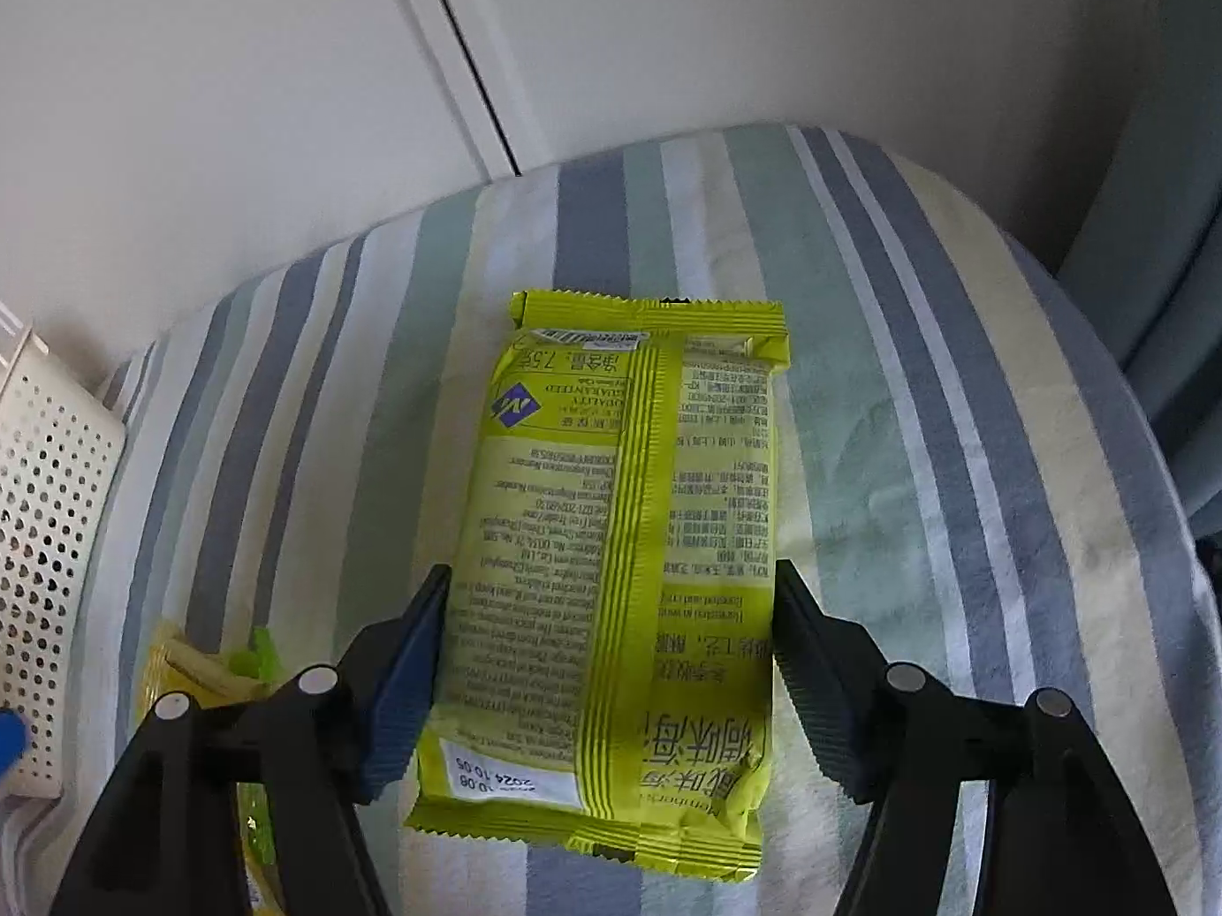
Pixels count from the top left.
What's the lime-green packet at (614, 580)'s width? about 0.063 m
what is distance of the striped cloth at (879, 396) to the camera about 0.157 m
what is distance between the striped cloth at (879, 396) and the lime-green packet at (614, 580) about 0.109 m
